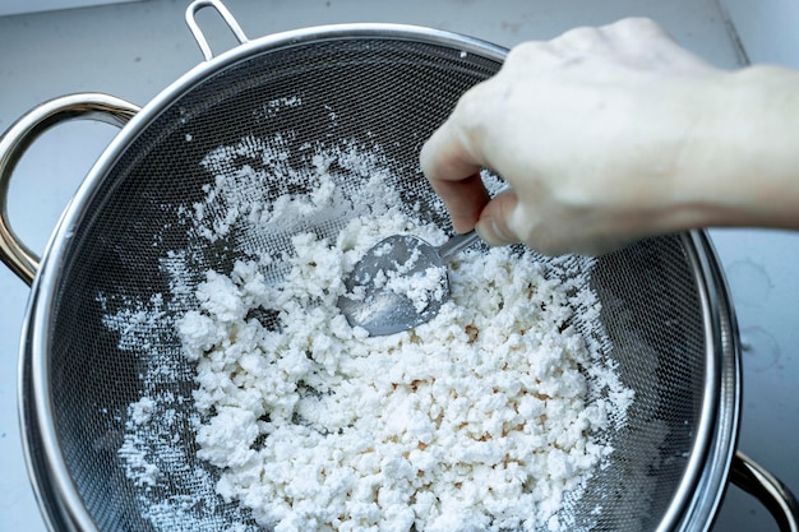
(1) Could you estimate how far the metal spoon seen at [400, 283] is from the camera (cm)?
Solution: roughly 37.1 centimetres
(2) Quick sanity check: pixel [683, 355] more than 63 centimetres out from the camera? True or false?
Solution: false
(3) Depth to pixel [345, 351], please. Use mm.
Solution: roughly 368 millimetres
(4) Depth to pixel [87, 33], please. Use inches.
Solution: roughly 17.1 inches
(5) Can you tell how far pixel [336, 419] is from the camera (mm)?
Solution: roughly 355 millimetres
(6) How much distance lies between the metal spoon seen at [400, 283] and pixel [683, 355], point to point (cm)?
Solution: roughly 9.1 centimetres
